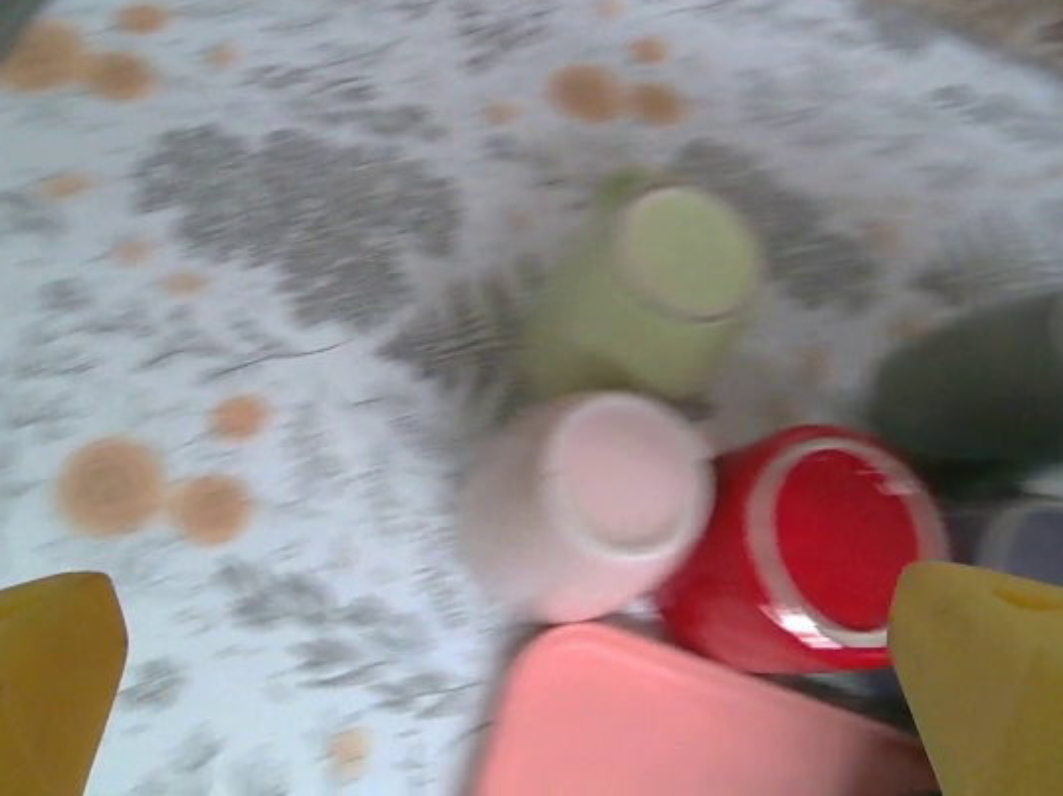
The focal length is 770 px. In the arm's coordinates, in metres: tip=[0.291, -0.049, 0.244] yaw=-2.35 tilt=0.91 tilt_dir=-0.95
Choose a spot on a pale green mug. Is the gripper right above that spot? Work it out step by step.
Pale green mug: at (654, 292)
Going straight down, the gripper lands at: (380, 660)
Error right in the picture ≈ 0.080 m
Error up in the picture ≈ 0.113 m
Picture right, in the arm's axes = (cos(yaw), sin(yaw)) = (cos(-2.35), sin(-2.35)) = (-0.703, -0.711)
Picture up, in the arm's axes = (-sin(yaw), cos(yaw)) = (0.711, -0.703)
Move = error right × picture right + error up × picture up = 0.080 × (-0.703, -0.711) + 0.113 × (0.711, -0.703) = (0.024, -0.136) m
Target = tip + move = (0.291, -0.049) + (0.024, -0.136) = (0.315, -0.185) m
Length of the move = √(0.024² + (-0.136)²) = 0.138 m
Lined up (within 0.02 m)? 0.138 ≥ 0.02, so no
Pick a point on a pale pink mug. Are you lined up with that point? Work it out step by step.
Pale pink mug: at (588, 503)
Going straight down, the gripper lands at: (380, 660)
Error right in the picture ≈ 0.054 m
Error up in the picture ≈ 0.041 m
Picture right, in the arm's axes = (cos(yaw), sin(yaw)) = (cos(-2.35), sin(-2.35)) = (-0.703, -0.711)
Picture up, in the arm's axes = (-sin(yaw), cos(yaw)) = (0.711, -0.703)
Move = error right × picture right + error up × picture up = 0.054 × (-0.703, -0.711) + 0.041 × (0.711, -0.703) = (-0.009, -0.067) m
Target = tip + move = (0.291, -0.049) + (-0.009, -0.067) = (0.282, -0.116) m
Length of the move = √((-0.009)² + (-0.067)²) = 0.068 m
Lined up (within 0.02 m)? 0.068 ≥ 0.02, so no
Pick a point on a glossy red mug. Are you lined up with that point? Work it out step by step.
Glossy red mug: at (802, 549)
Going straight down, the gripper lands at: (380, 660)
Error right in the picture ≈ 0.133 m
Error up in the picture ≈ 0.032 m
Picture right, in the arm's axes = (cos(yaw), sin(yaw)) = (cos(-2.35), sin(-2.35)) = (-0.703, -0.711)
Picture up, in the arm's axes = (-sin(yaw), cos(yaw)) = (0.711, -0.703)
Move = error right × picture right + error up × picture up = 0.133 × (-0.703, -0.711) + 0.032 × (0.711, -0.703) = (-0.071, -0.117) m
Target = tip + move = (0.291, -0.049) + (-0.071, -0.117) = (0.220, -0.166) m
Length of the move = √((-0.071)² + (-0.117)²) = 0.137 m
Lined up (within 0.02 m)? 0.137 ≥ 0.02, so no
